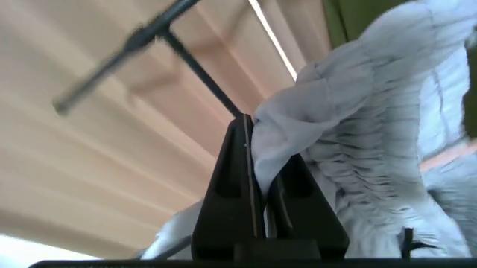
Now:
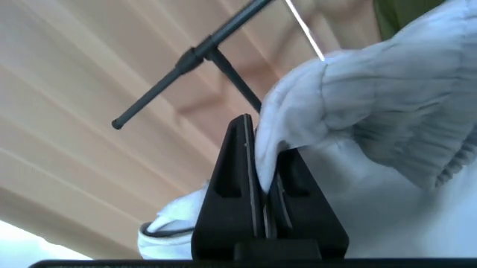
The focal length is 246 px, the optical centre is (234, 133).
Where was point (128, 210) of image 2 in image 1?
[82, 194]
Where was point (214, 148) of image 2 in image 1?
[170, 127]
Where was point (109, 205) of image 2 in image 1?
[60, 191]
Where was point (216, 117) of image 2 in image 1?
[171, 96]
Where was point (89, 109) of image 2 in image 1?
[23, 89]
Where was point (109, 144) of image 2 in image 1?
[54, 127]
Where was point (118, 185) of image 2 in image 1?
[68, 170]
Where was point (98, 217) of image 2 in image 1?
[47, 204]
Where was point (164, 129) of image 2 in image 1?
[115, 110]
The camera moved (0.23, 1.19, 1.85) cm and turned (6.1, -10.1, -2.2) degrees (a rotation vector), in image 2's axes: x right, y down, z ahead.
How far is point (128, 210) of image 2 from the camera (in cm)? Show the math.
Same point in image 1: (82, 194)
Lens distortion: small
With the camera's turn undone = (82, 194) rotated by (-6.1, 10.1, 2.2) degrees = (131, 211)
Disparity in x = 131 - 128 = 3 px, too small to triangulate
Depth by eye ~ 107.3 cm
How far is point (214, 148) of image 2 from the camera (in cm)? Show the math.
Same point in image 1: (170, 127)
Lens distortion: small
With the camera's turn undone = (170, 127) rotated by (-6.1, 10.1, 2.2) degrees = (214, 152)
Disparity in y = 152 - 148 = 4 px, too small to triangulate
Depth by eye ~ 81.2 cm
